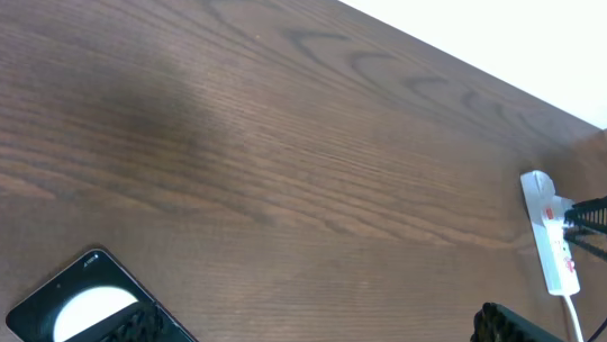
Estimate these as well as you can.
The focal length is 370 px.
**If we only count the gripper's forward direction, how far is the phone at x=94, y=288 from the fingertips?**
approximately 13.6 cm

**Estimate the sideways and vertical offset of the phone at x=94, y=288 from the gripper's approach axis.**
left 16.3 cm, then down 10.5 cm

